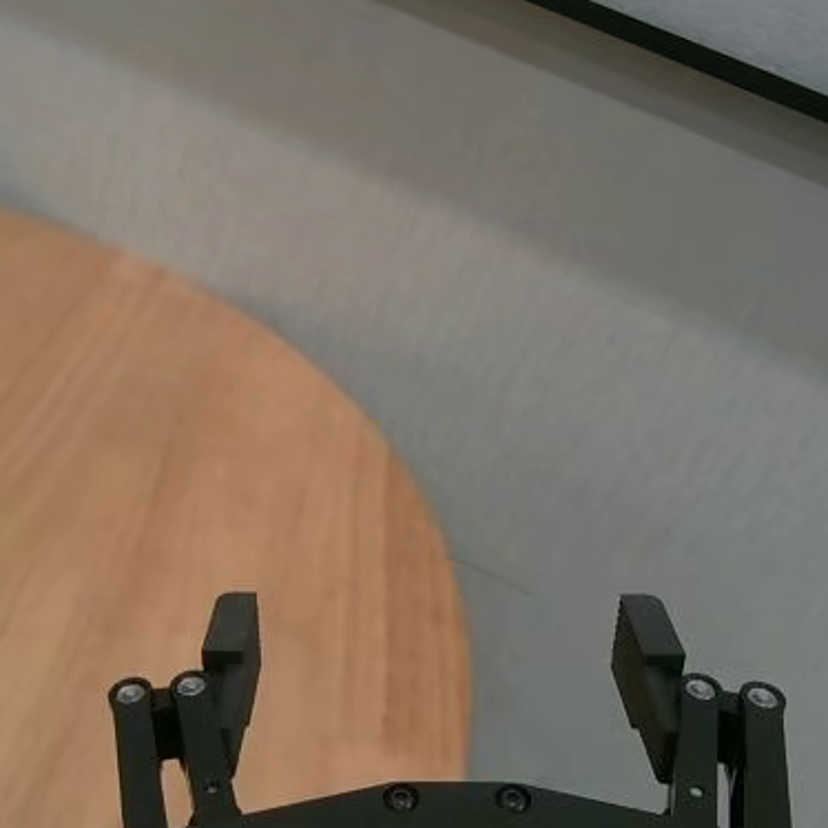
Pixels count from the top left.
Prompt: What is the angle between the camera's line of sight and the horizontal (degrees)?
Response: 28°.

